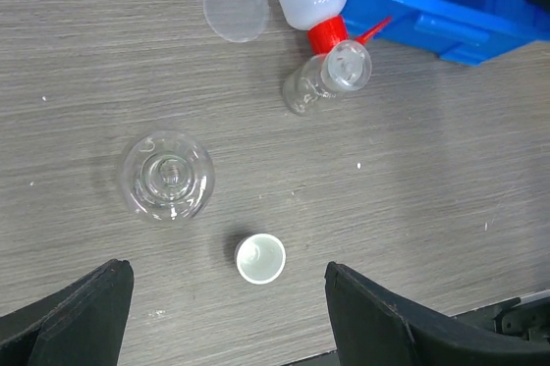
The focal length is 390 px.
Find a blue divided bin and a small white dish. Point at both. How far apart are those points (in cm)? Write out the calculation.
Blue divided bin: pixel (469, 23), depth ~ 33.8 cm
Small white dish: pixel (260, 253), depth ~ 35.4 cm
Difference in the image plane ~ 27.6 cm
Depth difference = 35.4 - 33.8 = 1.6 cm
Distance = sqrt(difference in the image plane**2 + depth difference**2) = sqrt(27.6**2 + 1.6**2) = 27.6 cm
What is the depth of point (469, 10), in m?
0.336
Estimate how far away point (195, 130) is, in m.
0.359
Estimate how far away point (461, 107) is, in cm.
43.6
